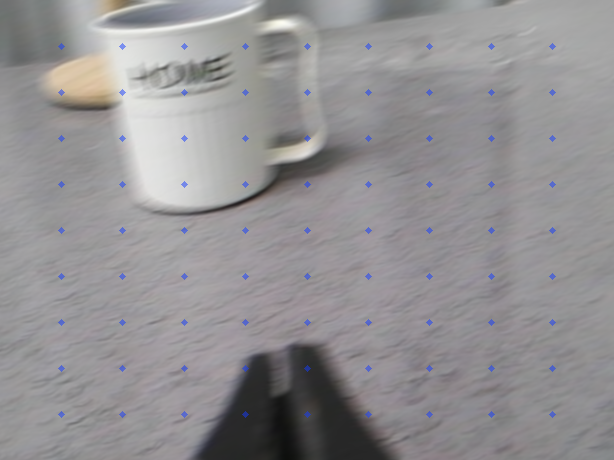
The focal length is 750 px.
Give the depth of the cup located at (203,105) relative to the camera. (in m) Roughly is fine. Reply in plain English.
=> That's 0.35 metres.
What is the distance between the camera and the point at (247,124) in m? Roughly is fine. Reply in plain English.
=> I'd say 0.37 metres.
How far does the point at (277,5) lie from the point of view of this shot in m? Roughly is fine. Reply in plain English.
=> It's about 0.76 metres away.
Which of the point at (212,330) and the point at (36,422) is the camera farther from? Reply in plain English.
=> The point at (212,330), by depth.
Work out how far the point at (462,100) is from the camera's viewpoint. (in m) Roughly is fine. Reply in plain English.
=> I'd say 0.51 metres.
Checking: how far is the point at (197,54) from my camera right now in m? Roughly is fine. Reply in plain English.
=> The camera is 0.34 metres from the point at (197,54).
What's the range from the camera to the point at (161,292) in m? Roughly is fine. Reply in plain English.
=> The point at (161,292) sits about 0.31 metres away.
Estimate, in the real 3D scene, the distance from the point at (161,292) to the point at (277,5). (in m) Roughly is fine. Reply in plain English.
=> About 0.53 metres.
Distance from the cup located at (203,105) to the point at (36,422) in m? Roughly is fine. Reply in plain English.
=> Somewhere around 0.17 metres.
